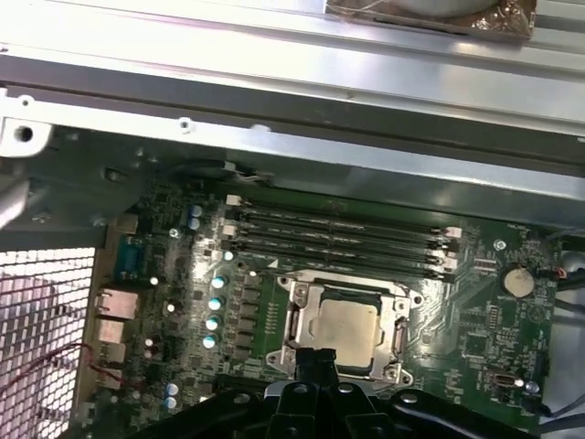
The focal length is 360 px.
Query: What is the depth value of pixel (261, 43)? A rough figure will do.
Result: ~0.29 m
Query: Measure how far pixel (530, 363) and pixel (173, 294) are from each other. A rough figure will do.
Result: ~0.26 m
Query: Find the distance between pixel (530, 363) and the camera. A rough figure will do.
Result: ~0.25 m
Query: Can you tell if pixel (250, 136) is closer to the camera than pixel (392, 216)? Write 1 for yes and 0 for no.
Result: 1
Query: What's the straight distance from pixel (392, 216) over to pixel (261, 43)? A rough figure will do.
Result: ~0.17 m
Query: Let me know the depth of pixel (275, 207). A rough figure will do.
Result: ~0.26 m
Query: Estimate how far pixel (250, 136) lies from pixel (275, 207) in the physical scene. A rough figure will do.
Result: ~0.15 m
